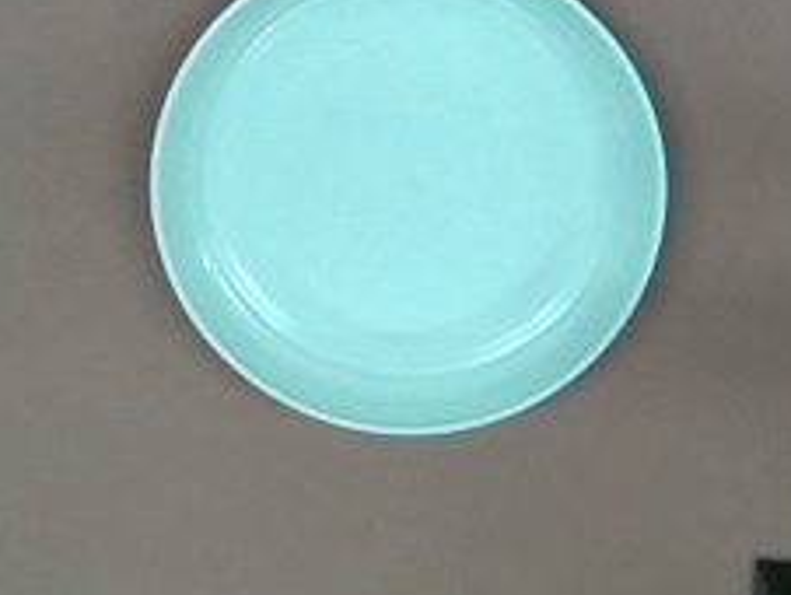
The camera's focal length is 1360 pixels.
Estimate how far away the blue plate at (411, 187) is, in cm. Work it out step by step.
Real size ≈ 19.9 cm
Edge pixels: (152, 187), (666, 187)
Size in the image = 666 - 152 = 514 px
Distance from the camera = focal length × real size / size in the image = 1360 × 19.9 / 514 = 52.7 cm
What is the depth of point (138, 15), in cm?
53.3
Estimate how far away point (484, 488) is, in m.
0.57
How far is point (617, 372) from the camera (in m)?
0.56
